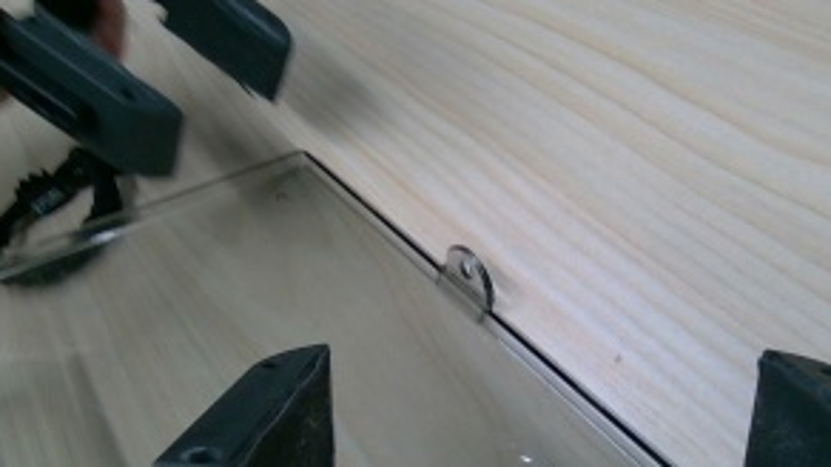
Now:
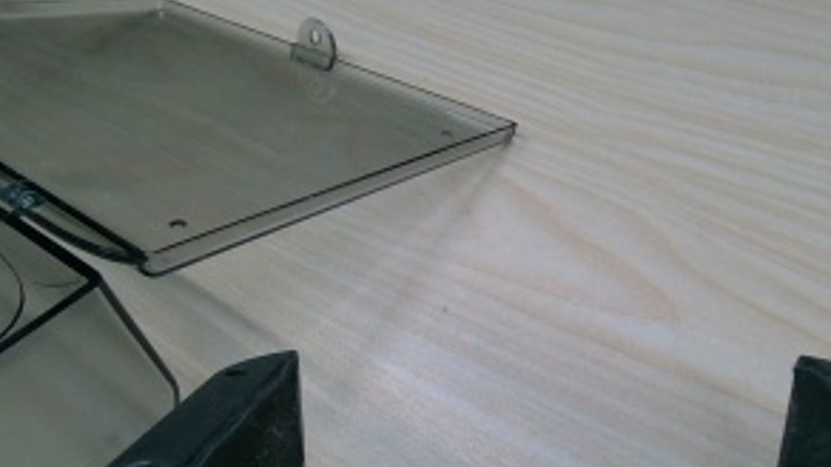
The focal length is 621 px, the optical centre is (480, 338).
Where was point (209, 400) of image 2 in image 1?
on the gripper
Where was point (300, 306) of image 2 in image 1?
out of view
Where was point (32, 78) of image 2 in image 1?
[163, 282]
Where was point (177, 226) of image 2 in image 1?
out of view
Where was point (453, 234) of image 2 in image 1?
out of view
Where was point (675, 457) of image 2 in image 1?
out of view
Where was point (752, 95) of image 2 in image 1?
out of view
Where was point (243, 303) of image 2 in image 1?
out of view
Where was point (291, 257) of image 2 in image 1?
out of view
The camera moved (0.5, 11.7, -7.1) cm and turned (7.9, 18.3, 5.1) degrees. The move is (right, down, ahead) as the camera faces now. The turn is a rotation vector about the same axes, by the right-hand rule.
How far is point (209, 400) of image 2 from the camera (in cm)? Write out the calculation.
In image 1: it moves with the camera, so can't triangulate
Estimated depth ≈ 7.5 cm
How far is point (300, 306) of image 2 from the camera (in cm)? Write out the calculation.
In image 1: out of view, so can't triangulate
Estimated depth ≈ 15.5 cm
